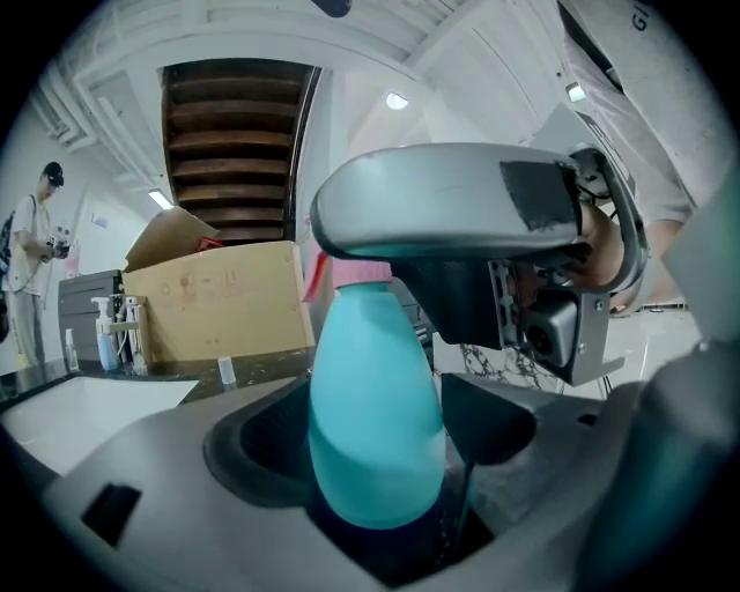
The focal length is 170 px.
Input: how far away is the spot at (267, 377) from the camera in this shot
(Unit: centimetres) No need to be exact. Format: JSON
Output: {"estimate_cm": 27}
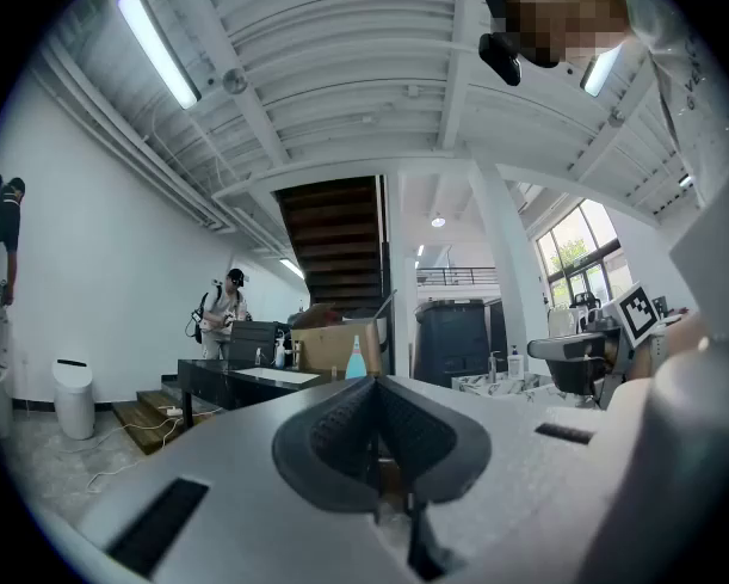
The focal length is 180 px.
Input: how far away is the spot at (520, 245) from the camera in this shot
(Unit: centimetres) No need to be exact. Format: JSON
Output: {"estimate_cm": 106}
